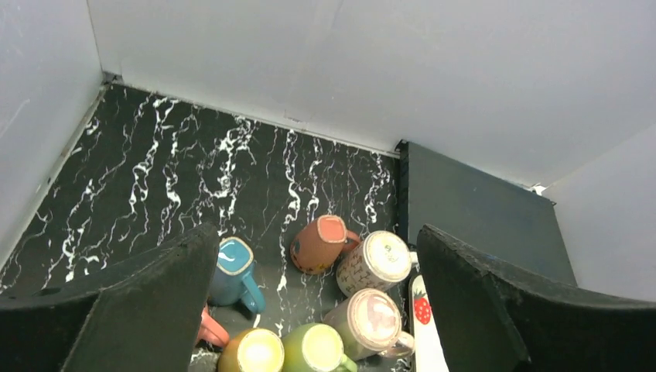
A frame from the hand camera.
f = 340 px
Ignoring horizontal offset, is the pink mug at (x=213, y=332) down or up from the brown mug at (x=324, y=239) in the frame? down
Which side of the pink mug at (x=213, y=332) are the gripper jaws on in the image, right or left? right
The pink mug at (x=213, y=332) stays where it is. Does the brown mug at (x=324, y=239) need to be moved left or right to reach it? left
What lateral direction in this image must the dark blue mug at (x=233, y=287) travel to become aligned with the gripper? right
